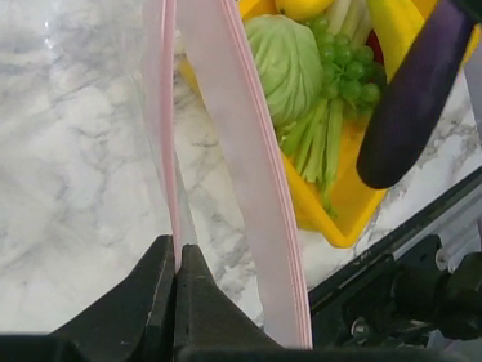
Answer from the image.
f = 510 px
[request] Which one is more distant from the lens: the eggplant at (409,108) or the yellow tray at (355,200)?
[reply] yellow tray
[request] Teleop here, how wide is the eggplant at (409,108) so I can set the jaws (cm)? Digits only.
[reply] 4.3
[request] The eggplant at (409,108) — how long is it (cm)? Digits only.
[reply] 15.6
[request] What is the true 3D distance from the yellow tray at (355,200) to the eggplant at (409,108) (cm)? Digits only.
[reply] 14.8
